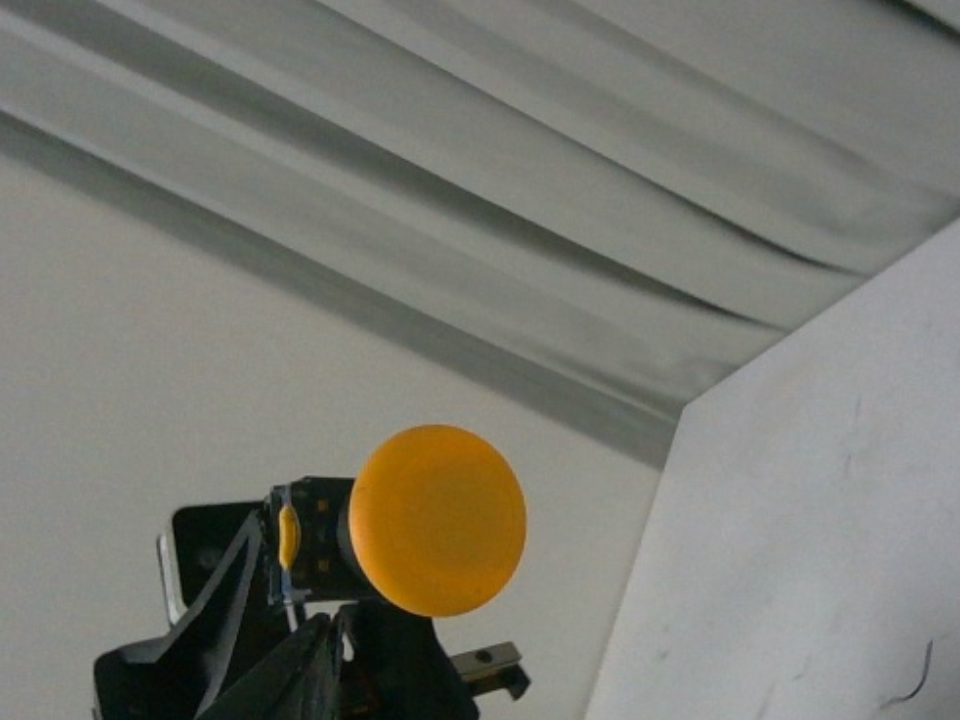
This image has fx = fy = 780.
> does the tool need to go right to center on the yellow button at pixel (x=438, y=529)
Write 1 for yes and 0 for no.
0
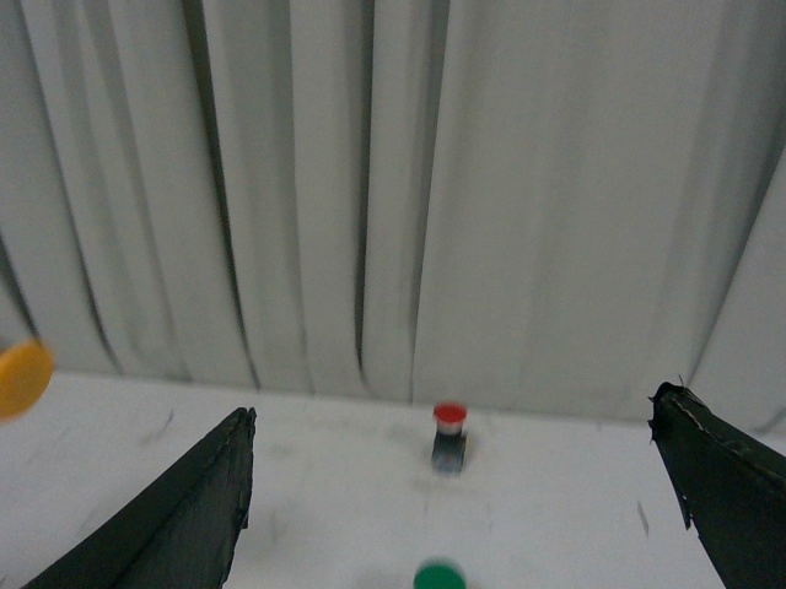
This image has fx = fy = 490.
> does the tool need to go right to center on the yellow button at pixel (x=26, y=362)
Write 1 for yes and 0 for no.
0
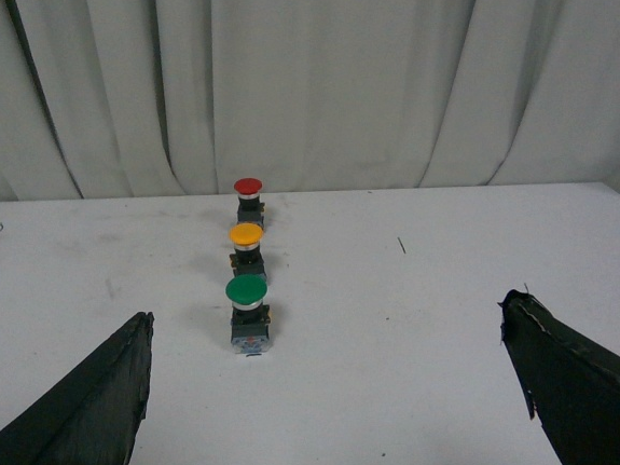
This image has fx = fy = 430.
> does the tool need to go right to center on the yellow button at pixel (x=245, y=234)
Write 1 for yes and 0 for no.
0
